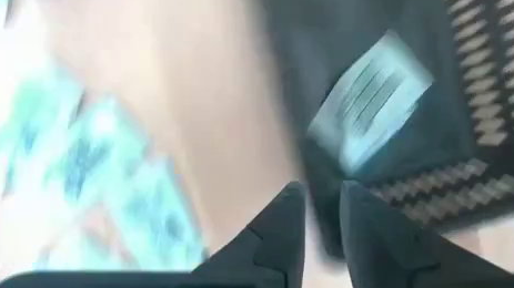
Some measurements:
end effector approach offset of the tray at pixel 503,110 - 6.9 cm
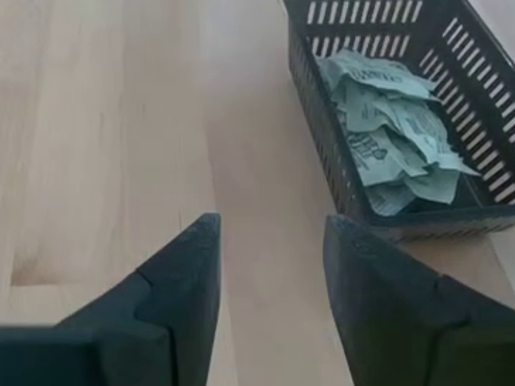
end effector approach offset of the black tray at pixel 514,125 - 13.0 cm
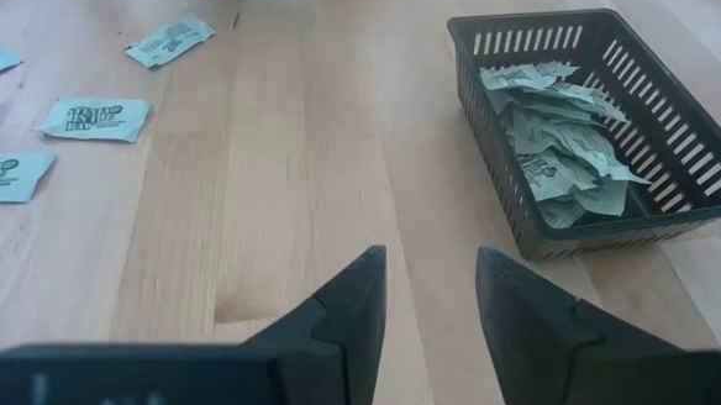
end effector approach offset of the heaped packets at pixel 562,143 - 11.6 cm
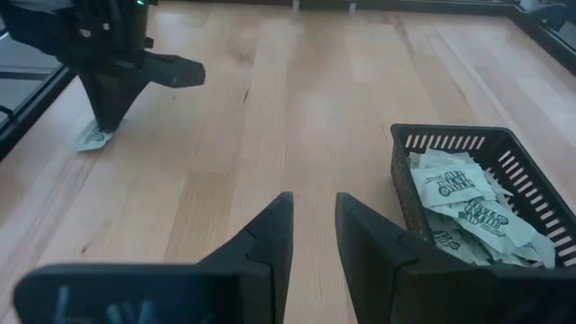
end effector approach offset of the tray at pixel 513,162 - 14.2 cm
